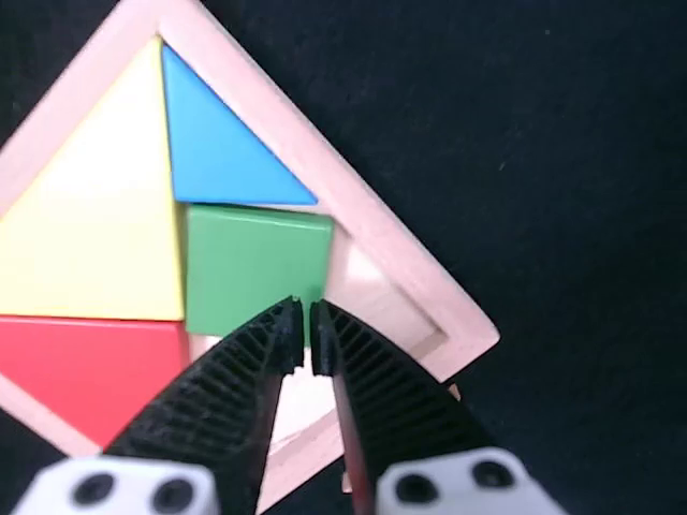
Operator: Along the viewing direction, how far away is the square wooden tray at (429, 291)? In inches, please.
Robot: around 5.2 in
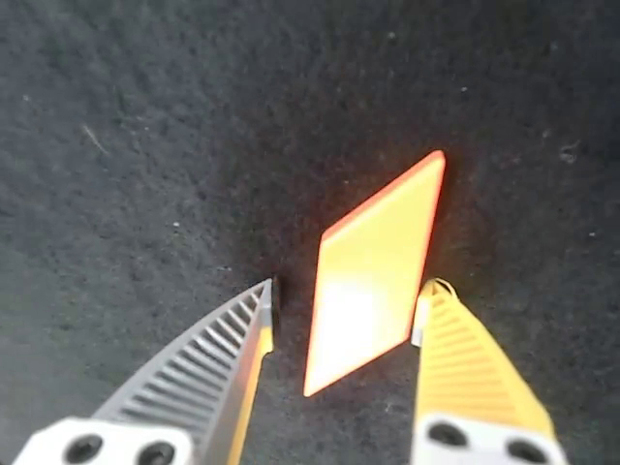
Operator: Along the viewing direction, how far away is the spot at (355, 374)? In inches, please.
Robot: around 5.5 in
